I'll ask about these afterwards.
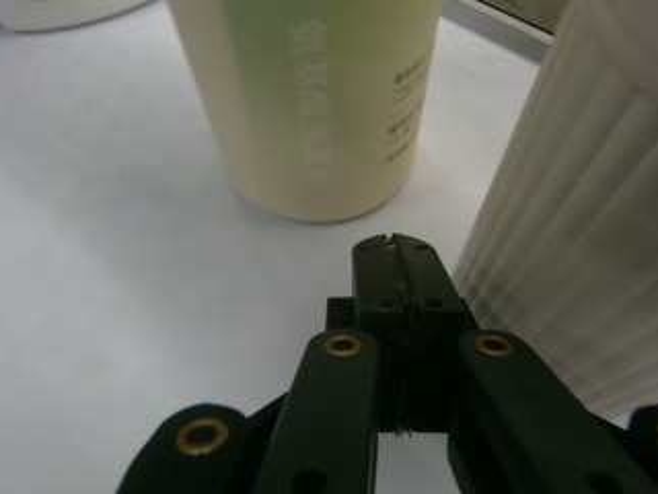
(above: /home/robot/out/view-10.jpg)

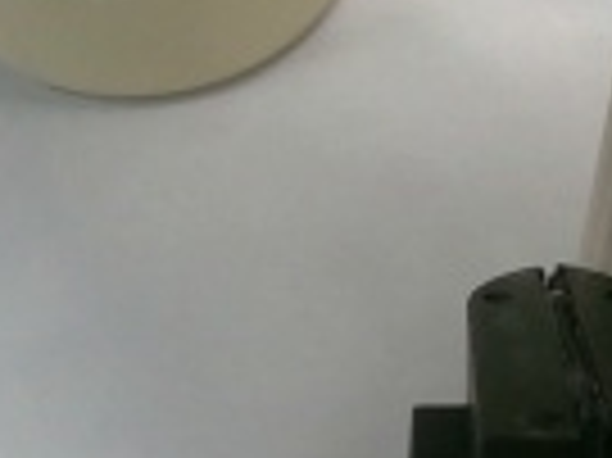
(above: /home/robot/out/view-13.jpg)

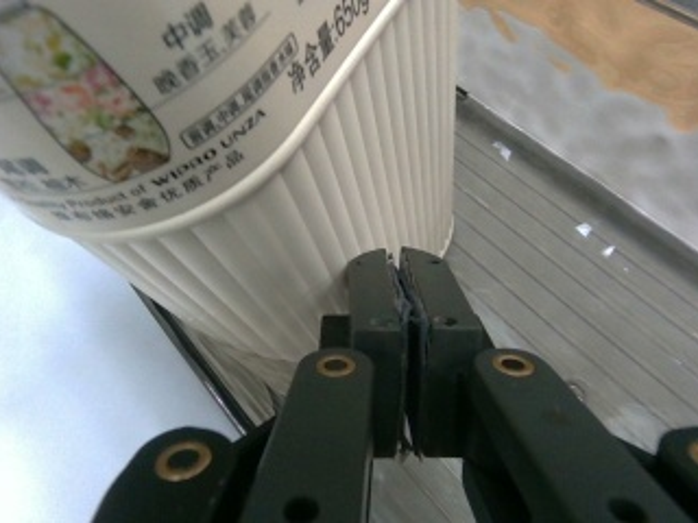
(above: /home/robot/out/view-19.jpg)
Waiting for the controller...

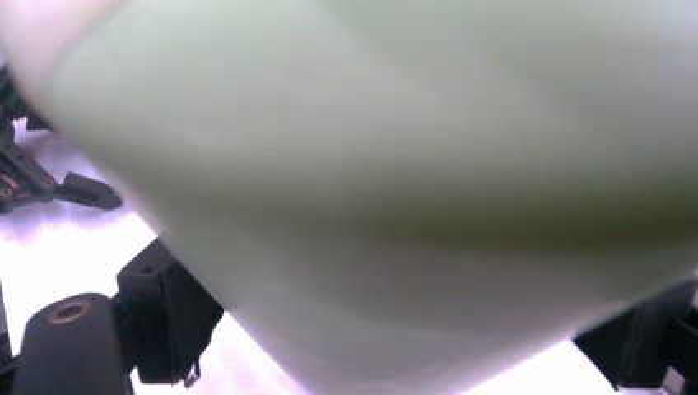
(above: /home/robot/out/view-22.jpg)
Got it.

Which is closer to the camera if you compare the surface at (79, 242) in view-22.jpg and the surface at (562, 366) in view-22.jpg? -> surface at (562, 366) in view-22.jpg
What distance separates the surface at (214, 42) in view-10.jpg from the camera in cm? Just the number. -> 11.0
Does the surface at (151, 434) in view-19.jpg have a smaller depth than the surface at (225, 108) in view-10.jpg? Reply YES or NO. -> NO.
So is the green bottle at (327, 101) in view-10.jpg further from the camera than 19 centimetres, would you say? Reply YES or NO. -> NO.
